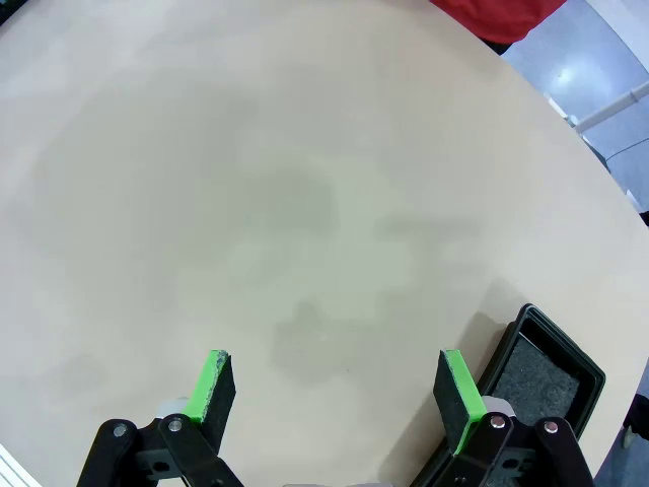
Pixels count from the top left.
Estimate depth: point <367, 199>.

10.6 in

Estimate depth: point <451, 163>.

11.3 in

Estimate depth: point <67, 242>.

8.9 in

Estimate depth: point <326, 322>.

9.9 in

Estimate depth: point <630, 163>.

49.7 in

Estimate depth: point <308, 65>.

11.0 in

